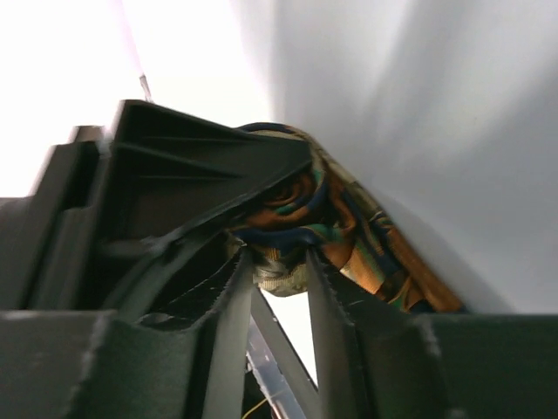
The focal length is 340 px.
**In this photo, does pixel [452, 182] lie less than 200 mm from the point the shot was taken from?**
Yes.

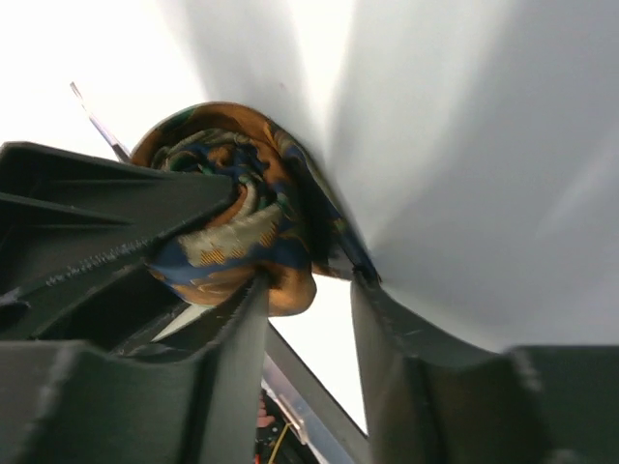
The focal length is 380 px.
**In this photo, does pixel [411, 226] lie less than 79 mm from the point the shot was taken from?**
No.

